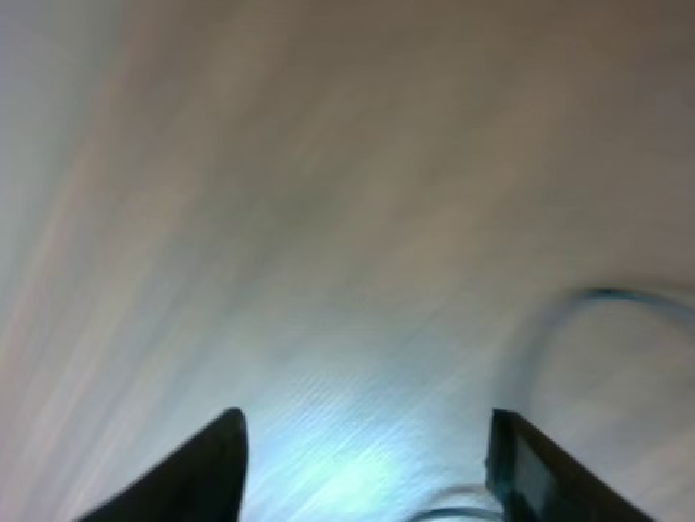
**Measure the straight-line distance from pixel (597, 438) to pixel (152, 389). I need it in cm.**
31.7 centimeters

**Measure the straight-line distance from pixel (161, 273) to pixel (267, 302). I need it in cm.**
11.4 centimeters

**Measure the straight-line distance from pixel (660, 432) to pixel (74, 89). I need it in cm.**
51.5 centimeters

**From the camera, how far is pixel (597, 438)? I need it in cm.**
19.2 centimeters

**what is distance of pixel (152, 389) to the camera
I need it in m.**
0.375 meters

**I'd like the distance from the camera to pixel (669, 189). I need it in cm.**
17.6 centimeters

